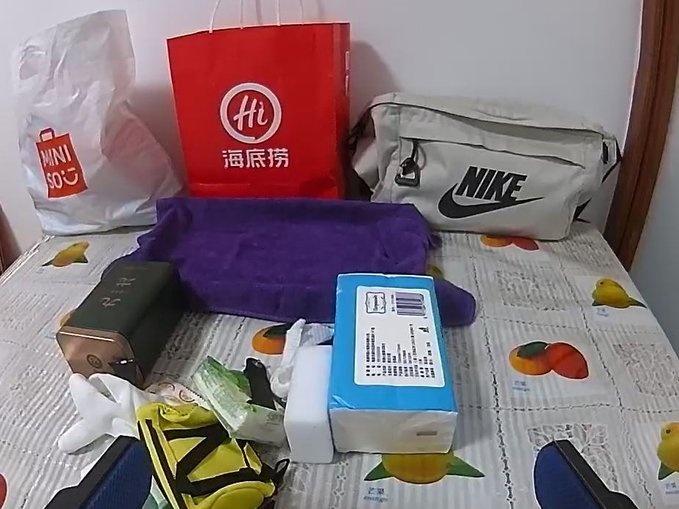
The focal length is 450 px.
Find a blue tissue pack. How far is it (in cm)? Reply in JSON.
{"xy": [393, 403], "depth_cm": 29.9}
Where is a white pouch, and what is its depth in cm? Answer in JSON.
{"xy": [96, 169], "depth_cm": 52.4}
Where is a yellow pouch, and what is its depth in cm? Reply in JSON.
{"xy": [214, 479], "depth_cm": 27.4}
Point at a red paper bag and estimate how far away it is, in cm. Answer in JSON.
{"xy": [259, 93], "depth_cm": 53.0}
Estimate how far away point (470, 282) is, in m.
0.512
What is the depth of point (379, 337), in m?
0.347
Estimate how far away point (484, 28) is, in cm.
55.9
